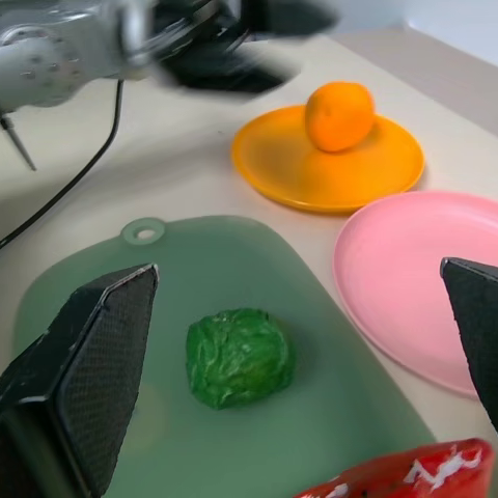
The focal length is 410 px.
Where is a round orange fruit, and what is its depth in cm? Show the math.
Pixel: (341, 115)
Opposite edges: (305, 122), (375, 110)
Size in the image = √((375 - 305)² + (122 - 110)²) = 71 px
Actual size ≈ 7.1 cm
Depth = focal length × actual size / size in the image = 410 × 7.1 / 71 = 41.0 cm
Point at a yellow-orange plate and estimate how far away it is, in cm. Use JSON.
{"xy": [288, 172], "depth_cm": 41.6}
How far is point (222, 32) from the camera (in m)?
0.277
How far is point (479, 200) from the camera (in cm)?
35.8
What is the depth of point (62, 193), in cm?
39.5
